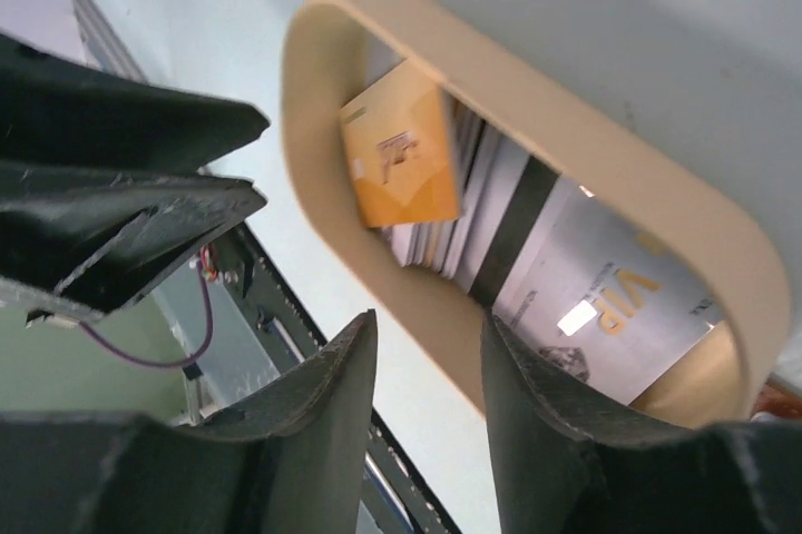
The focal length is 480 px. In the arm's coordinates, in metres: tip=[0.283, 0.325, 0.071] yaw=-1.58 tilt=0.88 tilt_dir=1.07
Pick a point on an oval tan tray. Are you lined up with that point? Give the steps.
Oval tan tray: pixel (705, 392)
Spot straight below the gripper: (516, 273)
Error right in the picture ≈ 0.070 m
Error up in the picture ≈ -0.006 m
Picture right, in the arm's axes = (cos(yaw), sin(yaw)) = (cos(-1.58), sin(-1.58)) = (-0.009, -1.000)
Picture up, in the arm's axes = (-sin(yaw), cos(yaw)) = (1.000, -0.009)
Move = error right · picture right + error up · picture up = 0.070 · (-0.009, -1.000) + (-0.006) · (1.000, -0.009) = (-0.007, -0.070) m
Target = tip + move = (0.283, 0.325) + (-0.007, -0.070) = (0.276, 0.255) m
Length of the move = √((-0.007)² + (-0.070)²) = 0.070 m
Lined up (within 0.02 m)? 0.070 ≥ 0.02, so no
